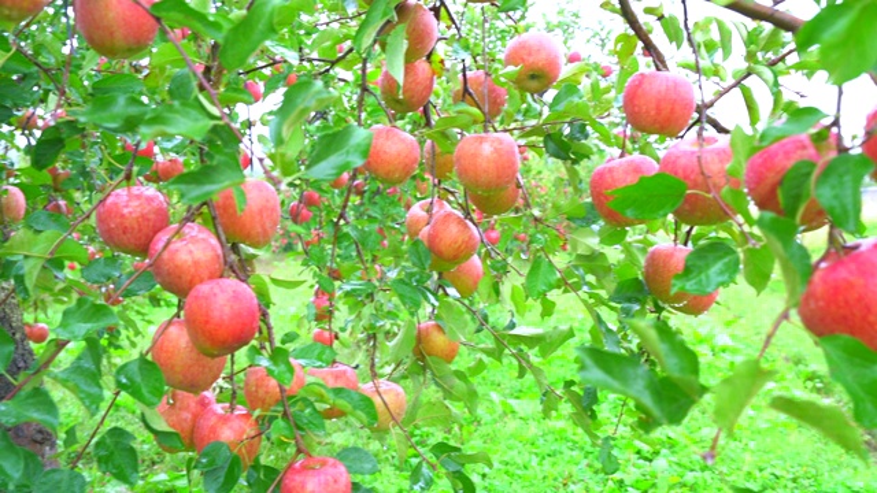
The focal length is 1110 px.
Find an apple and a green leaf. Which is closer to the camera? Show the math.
Apple: pixel (777, 169), depth ≈ 97.8 cm
Green leaf: pixel (824, 422), depth ≈ 83.7 cm
Compare the depths: 83.7 < 97.8
Closer: green leaf
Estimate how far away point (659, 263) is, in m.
1.43
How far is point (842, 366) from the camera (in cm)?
83.7
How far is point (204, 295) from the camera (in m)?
1.17
